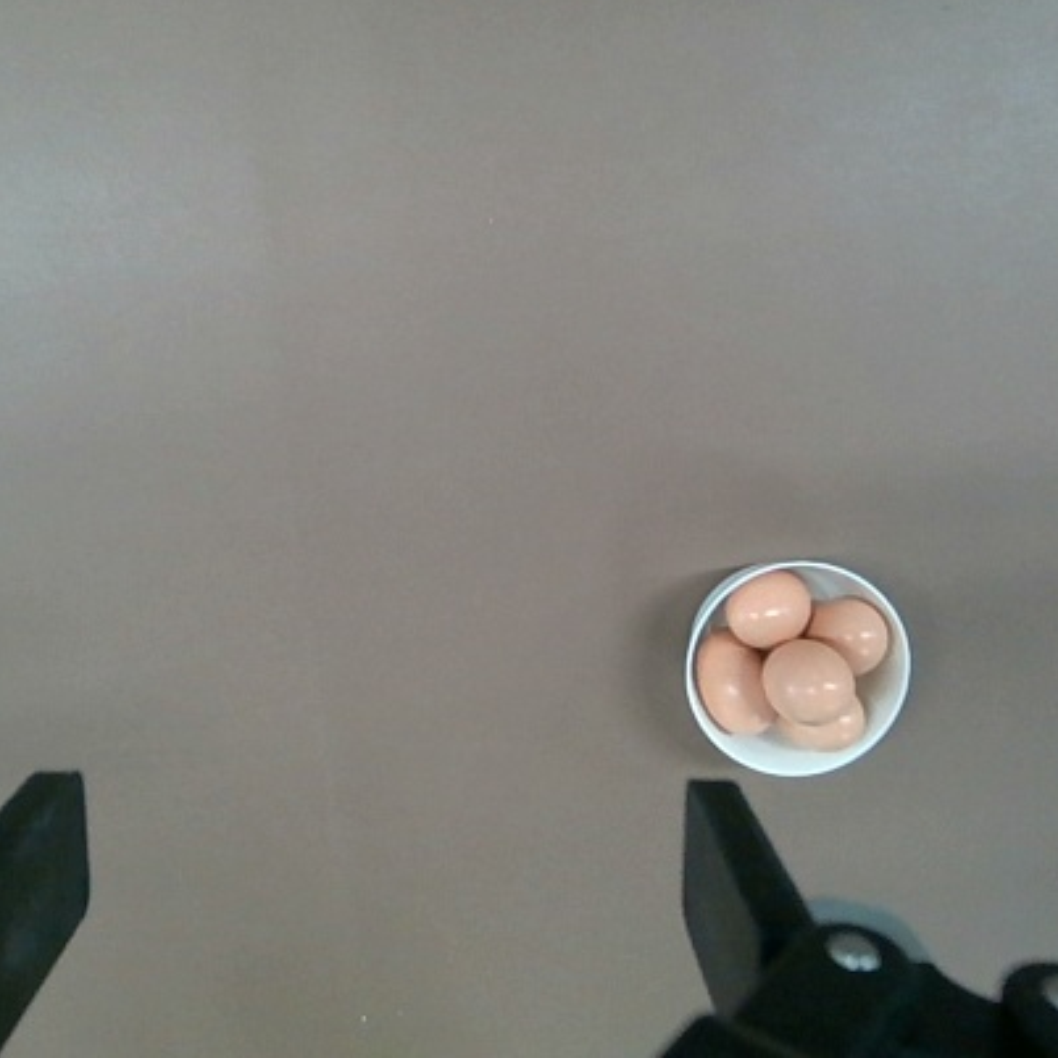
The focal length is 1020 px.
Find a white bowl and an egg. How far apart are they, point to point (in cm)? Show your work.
White bowl: at (767, 754), depth ≈ 54.1 cm
Egg: at (727, 669), depth ≈ 54.0 cm
Difference in the image plane ≈ 5.1 cm
Depth difference = 54.1 − 54.0 = 0.1 cm
Straight-line distance = √(difference in the image plane² + depth difference²) = √(5.1² + 0.1²) = 5.1 cm
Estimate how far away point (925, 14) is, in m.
0.535
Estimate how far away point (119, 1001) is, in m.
0.618
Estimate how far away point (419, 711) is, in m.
0.591
